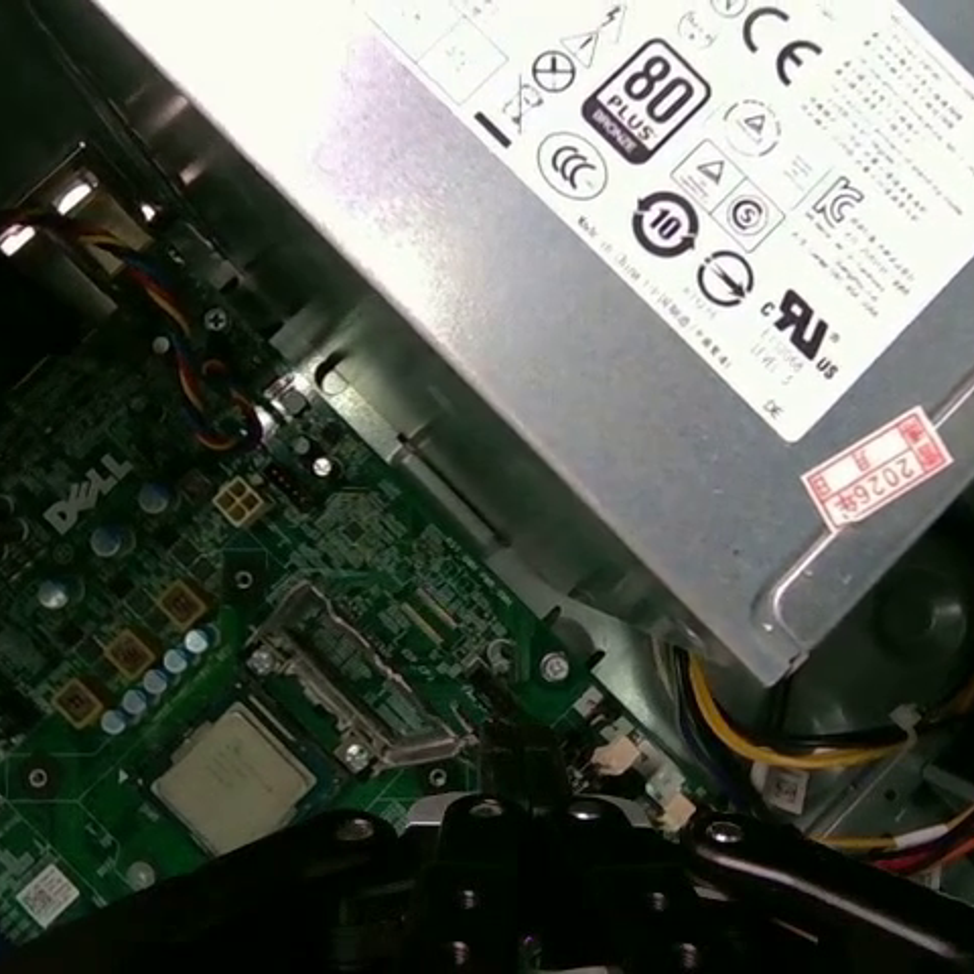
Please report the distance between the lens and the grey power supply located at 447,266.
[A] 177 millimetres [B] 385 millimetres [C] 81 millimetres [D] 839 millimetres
[C]
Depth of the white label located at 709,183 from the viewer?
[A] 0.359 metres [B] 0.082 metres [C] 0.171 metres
[B]
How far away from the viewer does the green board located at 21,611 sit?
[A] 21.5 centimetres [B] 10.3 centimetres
[A]
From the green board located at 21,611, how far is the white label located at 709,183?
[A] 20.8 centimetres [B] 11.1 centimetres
[A]
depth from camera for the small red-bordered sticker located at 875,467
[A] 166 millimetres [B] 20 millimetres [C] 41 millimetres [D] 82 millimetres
[D]
